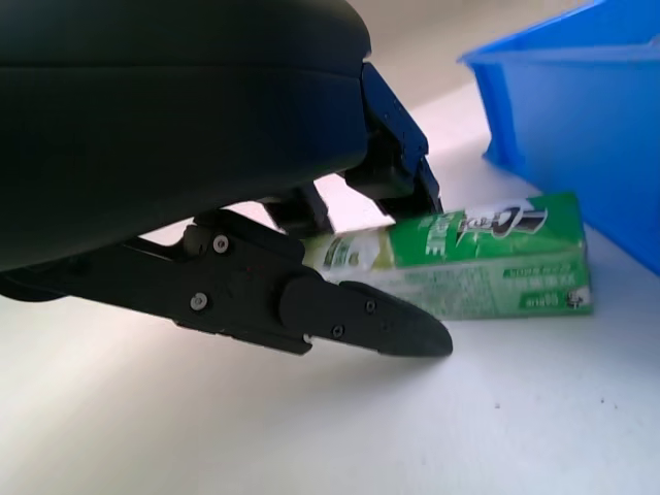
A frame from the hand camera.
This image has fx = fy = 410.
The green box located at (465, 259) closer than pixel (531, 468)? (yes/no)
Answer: No
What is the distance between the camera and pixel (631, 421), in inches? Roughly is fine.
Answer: Around 4 inches
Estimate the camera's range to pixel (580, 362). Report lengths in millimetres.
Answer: Around 107 millimetres
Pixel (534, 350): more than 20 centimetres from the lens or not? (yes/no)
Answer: No
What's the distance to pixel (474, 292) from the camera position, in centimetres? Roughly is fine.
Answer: Around 12 centimetres
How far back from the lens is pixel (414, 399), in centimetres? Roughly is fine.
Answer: Around 12 centimetres
